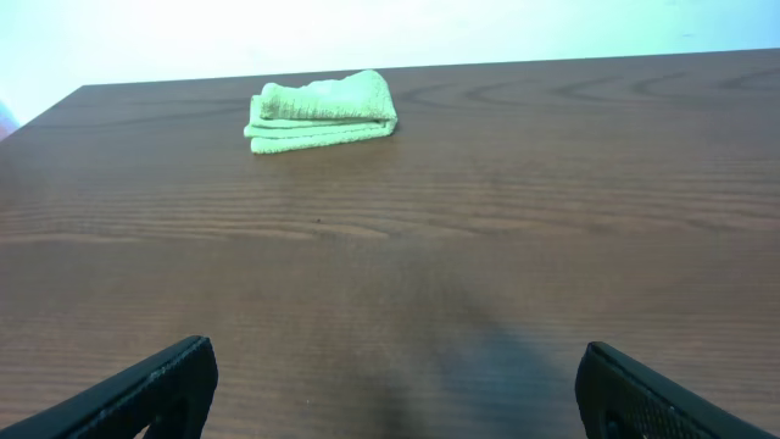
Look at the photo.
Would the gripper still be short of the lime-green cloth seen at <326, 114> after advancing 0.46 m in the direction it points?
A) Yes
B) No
B
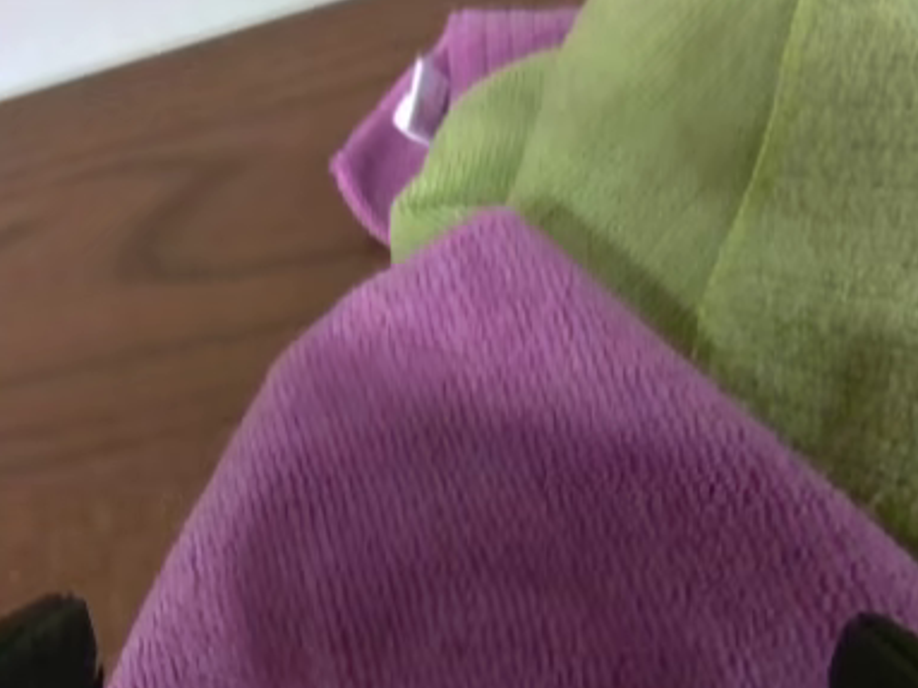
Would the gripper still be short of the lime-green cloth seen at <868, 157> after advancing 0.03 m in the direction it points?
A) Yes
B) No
A
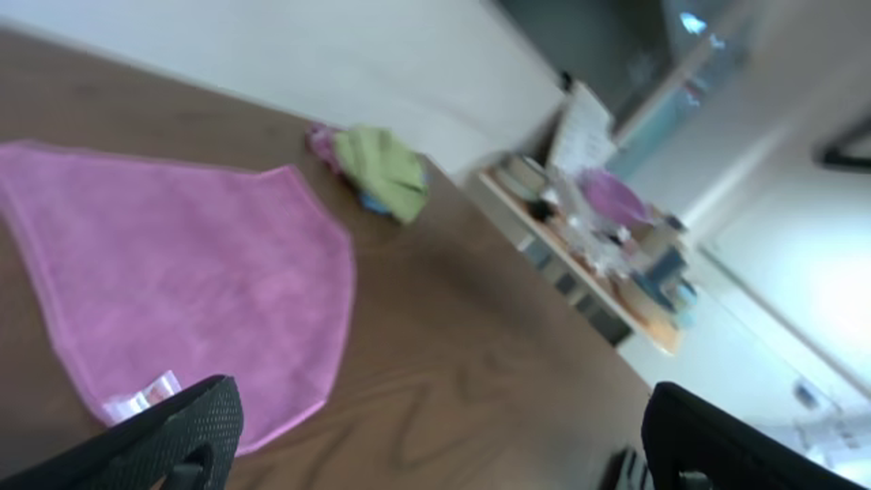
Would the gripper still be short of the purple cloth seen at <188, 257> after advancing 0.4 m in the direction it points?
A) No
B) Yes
A
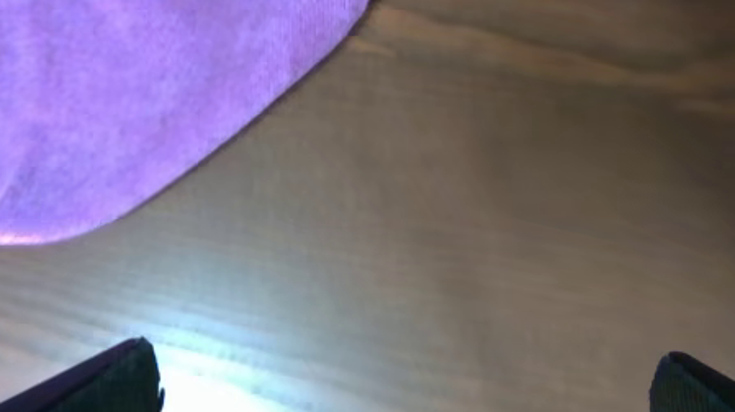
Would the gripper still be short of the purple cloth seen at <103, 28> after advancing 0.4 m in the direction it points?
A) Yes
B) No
B
